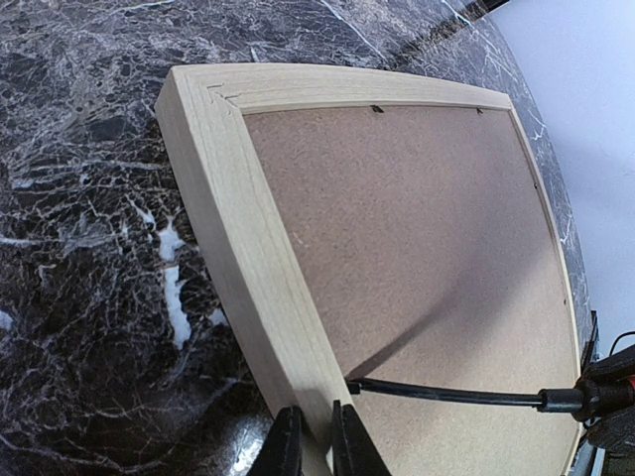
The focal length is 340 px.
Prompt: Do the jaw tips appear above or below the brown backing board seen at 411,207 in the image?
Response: below

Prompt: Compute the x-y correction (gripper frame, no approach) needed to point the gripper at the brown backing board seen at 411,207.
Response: 0.043 m to the right, 0.040 m up

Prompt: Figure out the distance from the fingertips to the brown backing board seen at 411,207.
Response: 0.099 m

